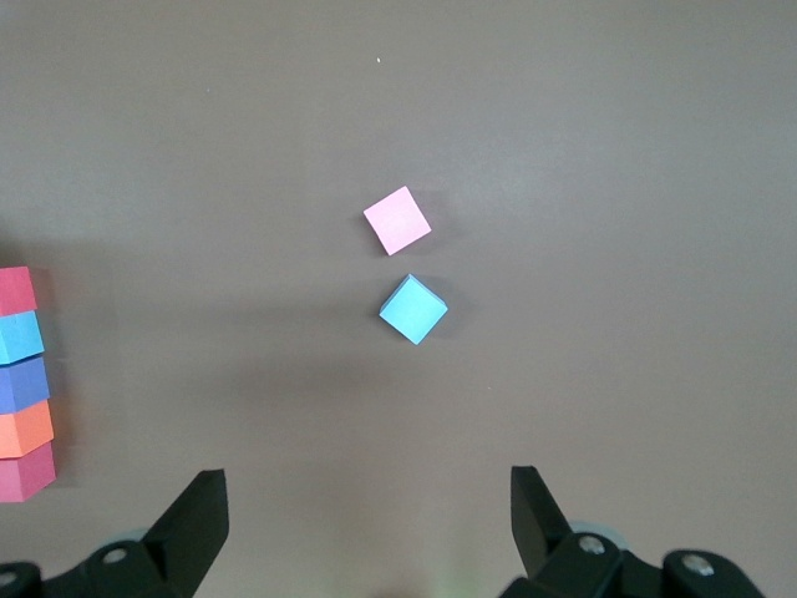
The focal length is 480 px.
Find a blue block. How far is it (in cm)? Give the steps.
Location: (414, 308)
Edges: (392, 293), (433, 326)
Apparent size = sqrt((433 - 392)^2 + (326 - 293)^2) = 53 px
Actual size ≈ 6.4 cm
Distance from the camera = focal length * actual size / apparent size = 480 * 6.4 / 53 = 58.0 cm
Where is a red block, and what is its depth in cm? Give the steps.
Location: (18, 299)
Edges: (10, 268), (19, 313)
Apparent size = sqrt((19 - 10)^2 + (313 - 268)^2) = 46 px
Actual size ≈ 6.0 cm
Distance from the camera = focal length * actual size / apparent size = 480 * 6.0 / 46 = 62.6 cm
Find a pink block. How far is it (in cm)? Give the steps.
Location: (396, 221)
Edges: (384, 198), (410, 243)
Apparent size = sqrt((410 - 384)^2 + (243 - 198)^2) = 52 px
Actual size ≈ 6.2 cm
Distance from the camera = focal length * actual size / apparent size = 480 * 6.2 / 52 = 57.2 cm
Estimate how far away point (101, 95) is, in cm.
61.3
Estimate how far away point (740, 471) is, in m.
0.671
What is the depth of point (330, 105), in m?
0.610
